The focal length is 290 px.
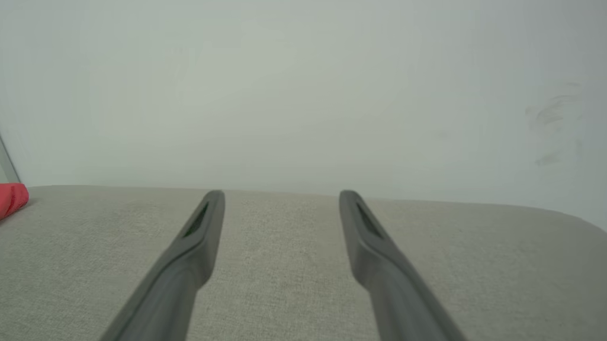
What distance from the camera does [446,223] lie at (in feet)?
1.35

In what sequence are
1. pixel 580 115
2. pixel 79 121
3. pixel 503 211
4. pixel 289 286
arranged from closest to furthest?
pixel 289 286
pixel 503 211
pixel 580 115
pixel 79 121

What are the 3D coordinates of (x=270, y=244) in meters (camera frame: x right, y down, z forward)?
(-0.041, 0.091, 0.353)

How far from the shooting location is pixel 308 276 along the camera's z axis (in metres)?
0.30

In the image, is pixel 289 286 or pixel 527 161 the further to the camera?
pixel 527 161

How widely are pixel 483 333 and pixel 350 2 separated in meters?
0.55

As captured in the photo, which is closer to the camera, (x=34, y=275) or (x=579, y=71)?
(x=34, y=275)

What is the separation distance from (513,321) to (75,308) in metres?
0.41

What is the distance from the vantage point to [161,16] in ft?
1.97

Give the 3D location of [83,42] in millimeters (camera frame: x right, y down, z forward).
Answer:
(-525, -309, 642)

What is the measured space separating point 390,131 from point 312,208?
0.923ft

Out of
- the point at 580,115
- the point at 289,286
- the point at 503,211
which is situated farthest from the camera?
the point at 580,115

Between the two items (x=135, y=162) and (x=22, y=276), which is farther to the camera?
(x=135, y=162)

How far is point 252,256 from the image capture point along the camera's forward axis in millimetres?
330

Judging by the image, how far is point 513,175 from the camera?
2.054 ft

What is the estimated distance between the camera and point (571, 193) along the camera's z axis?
0.62m

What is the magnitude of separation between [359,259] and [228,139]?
63.6cm

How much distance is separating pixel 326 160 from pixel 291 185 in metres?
0.10

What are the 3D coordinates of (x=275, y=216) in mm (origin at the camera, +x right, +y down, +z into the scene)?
(-42, 67, 418)

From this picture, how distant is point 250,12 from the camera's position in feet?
1.90

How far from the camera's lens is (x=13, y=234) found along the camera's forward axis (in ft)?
1.21

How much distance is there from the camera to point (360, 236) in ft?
0.28

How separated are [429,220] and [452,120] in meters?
0.28
